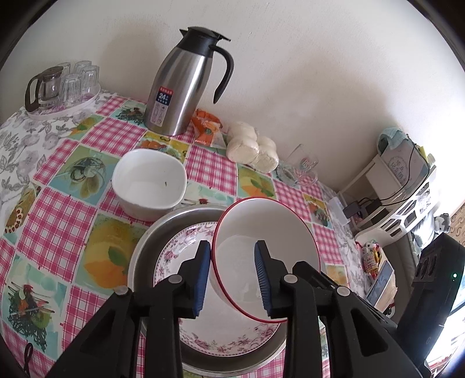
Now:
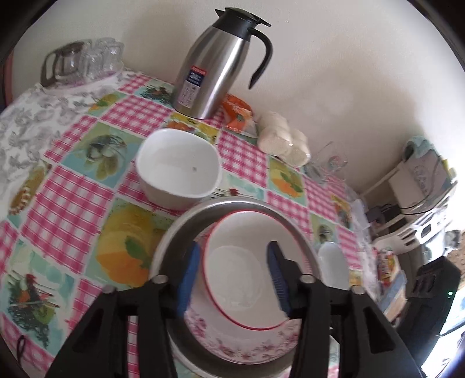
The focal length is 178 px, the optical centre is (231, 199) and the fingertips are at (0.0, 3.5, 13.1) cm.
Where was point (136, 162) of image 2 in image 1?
[113, 181]
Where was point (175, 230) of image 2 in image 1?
[147, 238]
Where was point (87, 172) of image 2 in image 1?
[72, 192]
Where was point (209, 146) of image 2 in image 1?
[176, 162]
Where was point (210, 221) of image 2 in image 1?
[179, 228]
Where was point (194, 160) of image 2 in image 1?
[164, 175]
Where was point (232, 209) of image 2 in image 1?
[198, 216]
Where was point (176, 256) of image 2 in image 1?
[148, 259]
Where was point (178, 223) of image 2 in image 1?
[149, 232]
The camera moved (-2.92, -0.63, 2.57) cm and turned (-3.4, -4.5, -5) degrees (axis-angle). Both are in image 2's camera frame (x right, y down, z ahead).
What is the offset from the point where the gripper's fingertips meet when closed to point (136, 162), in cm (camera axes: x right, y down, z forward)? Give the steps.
In image 1: (113, 181)
Lens distortion: too large to triangulate
Estimated depth ~ 18.0 cm
Right of the camera ~ -10.9 cm
Down from the camera ~ -4.3 cm
From the fingertips = (right, down, depth) - fingertips = (-10.9, -4.3, 18.0) - (0.0, 3.5, 13.1) = (-10.9, -7.8, 4.9) cm
Between the fingers? no
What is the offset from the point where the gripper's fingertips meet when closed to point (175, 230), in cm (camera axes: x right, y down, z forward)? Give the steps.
In image 1: (147, 238)
Lens distortion: too large to triangulate
Estimated depth ~ 17.0 cm
Right of the camera ~ -5.6 cm
Down from the camera ~ 3.0 cm
From the fingertips = (right, down, depth) - fingertips = (-5.6, 3.0, 17.0) - (0.0, 3.5, 13.1) = (-5.6, -0.5, 3.9) cm
Between the fingers? no
